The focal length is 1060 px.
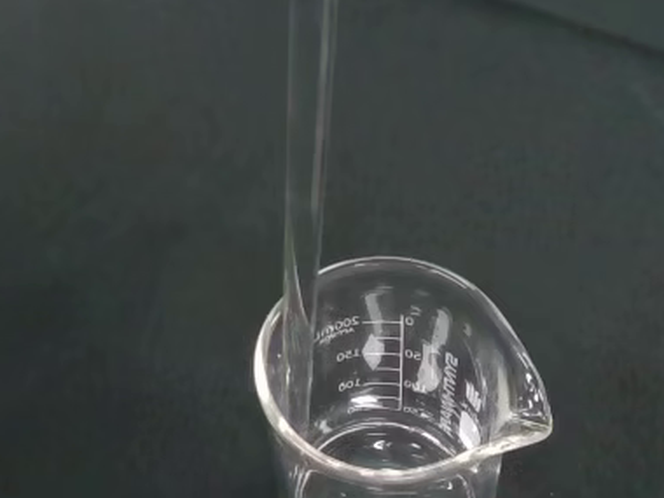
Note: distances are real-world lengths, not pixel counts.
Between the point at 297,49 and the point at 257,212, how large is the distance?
9.8 centimetres

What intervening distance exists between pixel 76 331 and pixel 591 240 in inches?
7.98

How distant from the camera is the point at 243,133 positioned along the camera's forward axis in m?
0.470

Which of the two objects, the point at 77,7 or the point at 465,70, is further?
the point at 77,7

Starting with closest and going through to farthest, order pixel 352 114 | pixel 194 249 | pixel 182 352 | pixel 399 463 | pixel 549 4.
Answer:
pixel 399 463
pixel 182 352
pixel 194 249
pixel 352 114
pixel 549 4

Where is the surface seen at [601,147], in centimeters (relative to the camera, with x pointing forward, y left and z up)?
(45.6, -11.2, 4.2)

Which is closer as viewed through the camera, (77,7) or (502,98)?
(502,98)

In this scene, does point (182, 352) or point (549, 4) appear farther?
point (549, 4)

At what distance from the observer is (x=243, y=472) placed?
1.204ft

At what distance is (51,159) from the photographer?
463mm

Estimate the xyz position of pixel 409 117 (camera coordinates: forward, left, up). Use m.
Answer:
(0.471, -0.034, 0.058)

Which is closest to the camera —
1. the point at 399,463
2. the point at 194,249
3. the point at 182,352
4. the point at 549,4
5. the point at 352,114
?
the point at 399,463

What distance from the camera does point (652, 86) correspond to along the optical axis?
18.80 inches

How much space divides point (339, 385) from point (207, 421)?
64 mm

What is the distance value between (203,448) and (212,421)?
11 mm

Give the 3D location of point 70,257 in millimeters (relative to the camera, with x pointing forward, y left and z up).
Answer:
(428, 106, -4)

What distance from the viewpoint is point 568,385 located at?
38.6 centimetres

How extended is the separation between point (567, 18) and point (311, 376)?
25.9 centimetres

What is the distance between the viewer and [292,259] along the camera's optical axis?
414 millimetres

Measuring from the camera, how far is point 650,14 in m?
0.507

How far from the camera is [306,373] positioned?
12.53 inches

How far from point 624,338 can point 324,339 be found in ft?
0.436

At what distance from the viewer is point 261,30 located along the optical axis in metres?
0.513
